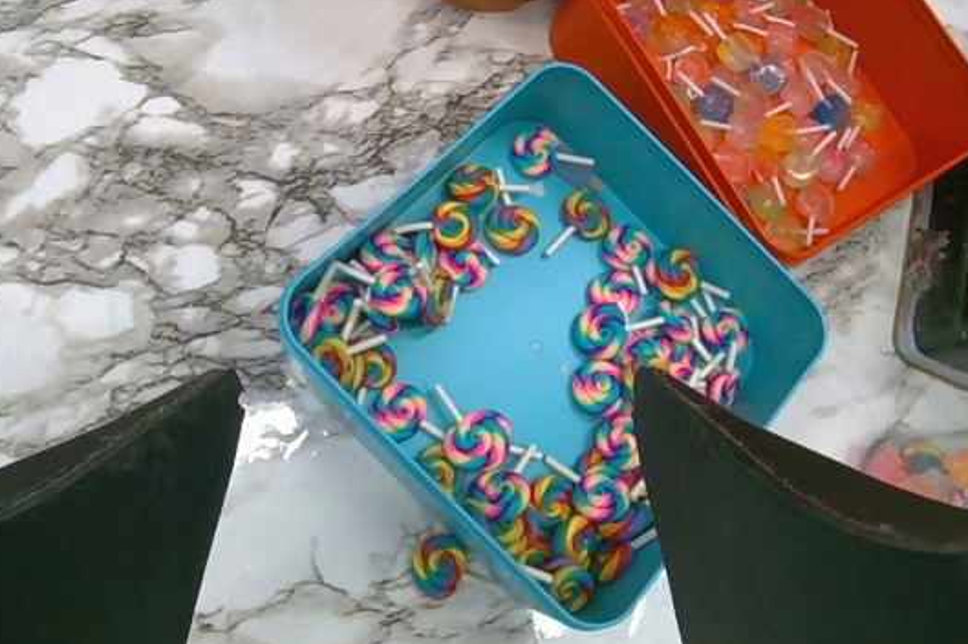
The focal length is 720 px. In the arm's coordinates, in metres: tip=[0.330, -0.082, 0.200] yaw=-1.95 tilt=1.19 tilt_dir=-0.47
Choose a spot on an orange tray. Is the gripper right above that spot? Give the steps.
Orange tray: at (914, 68)
Where the gripper would land: (359, 460)
Gap right in the picture ≈ 0.310 m
Gap up in the picture ≈ 0.224 m
Picture right, in the arm's axes = (cos(yaw), sin(yaw)) = (cos(-1.95), sin(-1.95)) = (-0.370, -0.929)
Picture up, in the arm's axes = (-sin(yaw), cos(yaw)) = (0.929, -0.370)
Move = gap right × picture right + gap up × picture up = 0.310 × (-0.370, -0.929) + 0.224 × (0.929, -0.370) = (0.093, -0.371) m
Goal = tip + move = (0.330, -0.082) + (0.093, -0.371) = (0.423, -0.453) m
Distance to move = √(0.093² + (-0.371)²) = 0.382 m
Lined up (within 0.02 m)? 0.382 ≥ 0.02, so no
